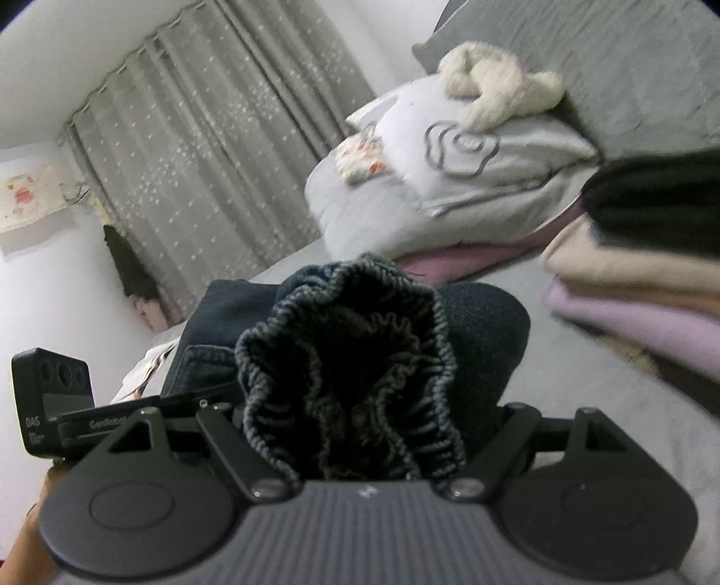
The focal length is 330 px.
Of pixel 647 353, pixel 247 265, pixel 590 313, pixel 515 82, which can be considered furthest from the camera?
pixel 247 265

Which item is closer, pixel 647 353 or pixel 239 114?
pixel 647 353

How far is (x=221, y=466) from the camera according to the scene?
0.06 m

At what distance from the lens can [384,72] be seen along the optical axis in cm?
208.4

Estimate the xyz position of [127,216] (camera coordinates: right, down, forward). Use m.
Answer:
(-2.036, -0.792, 2.230)

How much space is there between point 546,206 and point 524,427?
55.0cm

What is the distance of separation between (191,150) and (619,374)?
9.072 feet

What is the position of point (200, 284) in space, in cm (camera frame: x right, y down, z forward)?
(-138.0, -21.4, 253.4)

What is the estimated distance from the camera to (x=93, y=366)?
1.71 meters

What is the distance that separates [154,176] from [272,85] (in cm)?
117.9

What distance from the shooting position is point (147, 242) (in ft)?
7.69

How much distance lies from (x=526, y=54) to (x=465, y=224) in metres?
0.54

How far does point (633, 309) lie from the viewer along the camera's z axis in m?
0.24

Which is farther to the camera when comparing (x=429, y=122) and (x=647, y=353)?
(x=429, y=122)

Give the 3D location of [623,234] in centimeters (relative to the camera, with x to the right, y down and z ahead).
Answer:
(22.8, -6.7, 22.8)

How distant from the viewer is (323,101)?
6.954 feet

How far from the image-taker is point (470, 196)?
522 mm

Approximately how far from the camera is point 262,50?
6.065ft

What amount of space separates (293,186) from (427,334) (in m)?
2.49

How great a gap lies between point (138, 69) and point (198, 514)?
3218 millimetres

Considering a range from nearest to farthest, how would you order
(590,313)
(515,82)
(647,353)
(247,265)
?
(647,353), (590,313), (515,82), (247,265)

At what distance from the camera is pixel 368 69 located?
2.07 metres

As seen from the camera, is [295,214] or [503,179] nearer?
[503,179]
